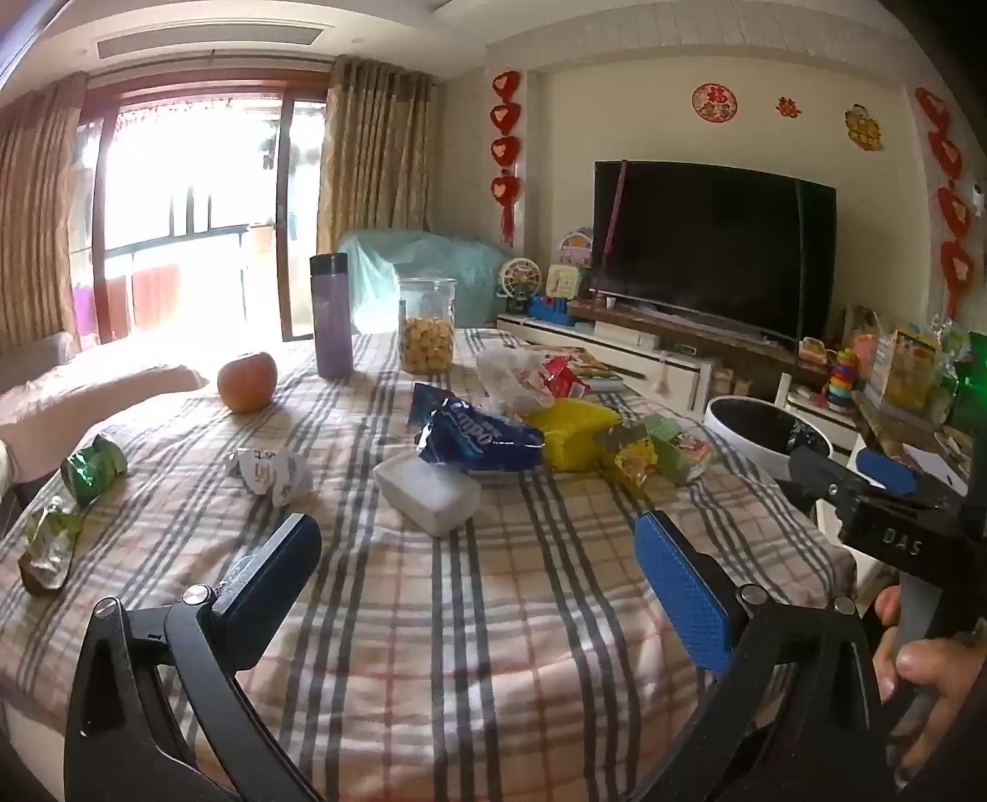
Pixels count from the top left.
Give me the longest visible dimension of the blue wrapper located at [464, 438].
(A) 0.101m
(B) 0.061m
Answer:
A
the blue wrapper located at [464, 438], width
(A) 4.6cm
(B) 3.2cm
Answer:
A
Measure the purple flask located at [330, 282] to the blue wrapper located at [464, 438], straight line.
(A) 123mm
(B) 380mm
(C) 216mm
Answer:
B
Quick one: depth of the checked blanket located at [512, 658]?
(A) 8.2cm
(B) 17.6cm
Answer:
B
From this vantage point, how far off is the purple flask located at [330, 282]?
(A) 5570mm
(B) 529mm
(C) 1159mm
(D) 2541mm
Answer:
B
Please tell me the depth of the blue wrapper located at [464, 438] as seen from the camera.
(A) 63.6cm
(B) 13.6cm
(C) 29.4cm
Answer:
C
